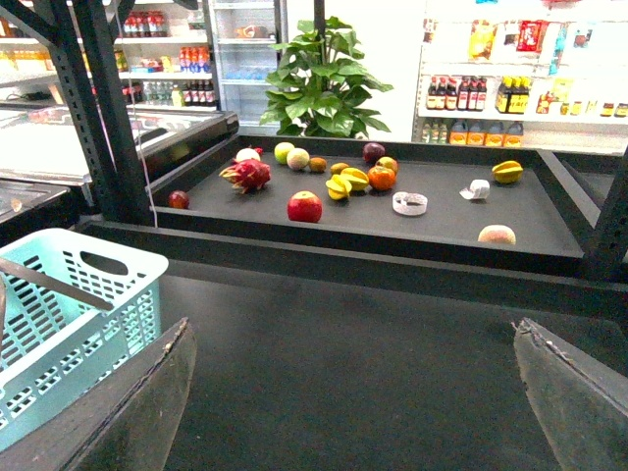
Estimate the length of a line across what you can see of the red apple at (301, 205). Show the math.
Physical size ≈ 9.0 cm
Edges: (288, 204), (322, 207)
Size in the image = sqrt((322 - 288)^2 + (207 - 204)^2) = 34 px
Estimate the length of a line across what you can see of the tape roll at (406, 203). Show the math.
Physical size ≈ 9.2 cm
Edges: (392, 204), (426, 204)
Size in the image = 426 - 392 = 34 px
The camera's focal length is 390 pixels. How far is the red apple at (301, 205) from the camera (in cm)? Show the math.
Distance from the camera = focal length * physical size / size in the image = 390 * 9.0 / 34 = 103.2 cm
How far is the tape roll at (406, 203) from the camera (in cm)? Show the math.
Distance from the camera = focal length * physical size / size in the image = 390 * 9.2 / 34 = 105.5 cm
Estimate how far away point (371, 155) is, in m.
1.416
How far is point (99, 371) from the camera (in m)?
0.495
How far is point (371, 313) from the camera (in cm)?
73.6
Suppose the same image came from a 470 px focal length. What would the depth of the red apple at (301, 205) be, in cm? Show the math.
Distance from the camera = focal length * physical size / size in the image = 470 * 9.0 / 34 = 124.4 cm
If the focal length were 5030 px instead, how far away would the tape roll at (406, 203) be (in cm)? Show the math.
Distance from the camera = focal length * physical size / size in the image = 5030 * 9.2 / 34 = 1361.1 cm
